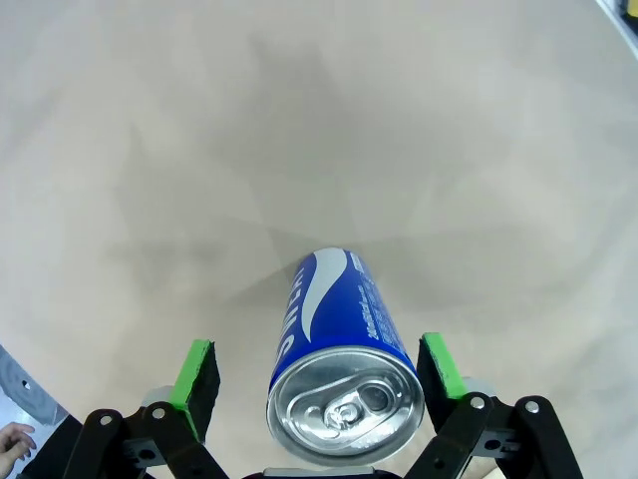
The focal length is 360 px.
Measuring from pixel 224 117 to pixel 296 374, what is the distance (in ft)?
0.549

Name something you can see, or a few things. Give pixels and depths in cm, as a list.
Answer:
- can (339, 349): 10.5 cm

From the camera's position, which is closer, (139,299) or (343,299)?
(343,299)

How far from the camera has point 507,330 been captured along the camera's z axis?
24.4 centimetres

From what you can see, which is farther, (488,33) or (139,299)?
(139,299)

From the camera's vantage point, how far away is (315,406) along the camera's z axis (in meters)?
0.106

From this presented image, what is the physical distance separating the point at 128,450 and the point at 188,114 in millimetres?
193

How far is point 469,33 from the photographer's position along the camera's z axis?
19.7 centimetres

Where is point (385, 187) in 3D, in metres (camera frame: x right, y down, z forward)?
(0.042, -0.037, 0.221)

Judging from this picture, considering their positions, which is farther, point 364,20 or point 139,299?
point 139,299

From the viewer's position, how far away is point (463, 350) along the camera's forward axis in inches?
9.73

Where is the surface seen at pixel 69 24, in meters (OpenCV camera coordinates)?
(-0.190, -0.170, 0.191)

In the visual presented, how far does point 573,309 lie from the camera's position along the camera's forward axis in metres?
0.242

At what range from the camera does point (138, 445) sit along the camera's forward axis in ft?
0.278

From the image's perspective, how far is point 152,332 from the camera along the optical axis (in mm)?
243

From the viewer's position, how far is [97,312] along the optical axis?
0.787ft

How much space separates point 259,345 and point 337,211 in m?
0.107

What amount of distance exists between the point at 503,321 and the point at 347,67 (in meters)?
0.209
